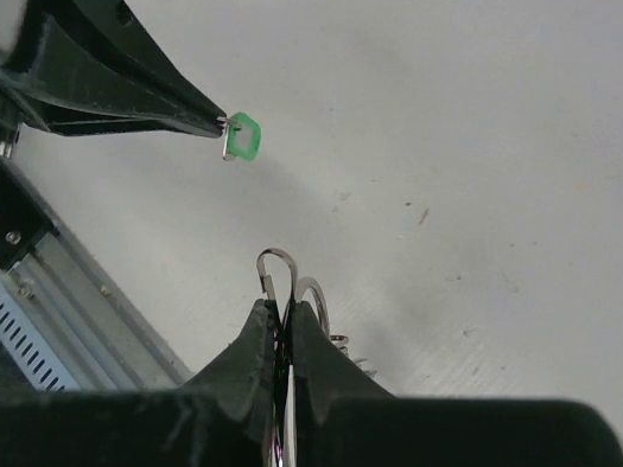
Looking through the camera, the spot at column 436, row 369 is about 356 mm away.
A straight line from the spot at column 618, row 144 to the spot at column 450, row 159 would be 125 mm long.
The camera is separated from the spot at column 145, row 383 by 399 mm.
